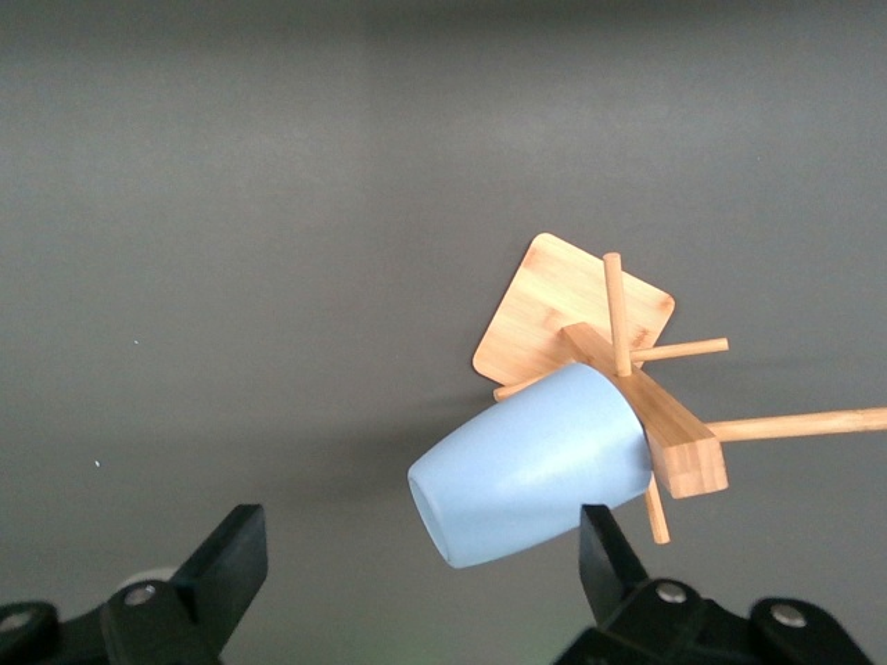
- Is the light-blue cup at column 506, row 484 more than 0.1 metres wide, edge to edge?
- no
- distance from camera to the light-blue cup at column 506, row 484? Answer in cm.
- 25.8 centimetres
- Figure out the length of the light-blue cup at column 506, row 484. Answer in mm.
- 117 millimetres
